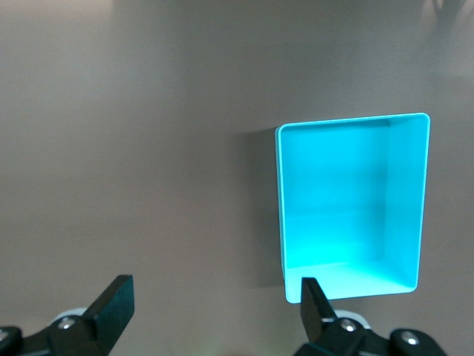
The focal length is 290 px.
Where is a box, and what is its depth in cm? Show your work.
Pixel: (404, 201)
Endpoints: (351, 119), (361, 296)
Span in the image = √((361 − 351)² + (296 − 119)²) = 177 px
Physical span ≈ 30.2 cm
Distance from the camera = focal length × physical span / span in the image = 290 × 30.2 / 177 = 49.5 cm
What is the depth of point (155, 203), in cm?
50.6
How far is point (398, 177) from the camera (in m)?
0.488
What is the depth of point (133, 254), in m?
0.527
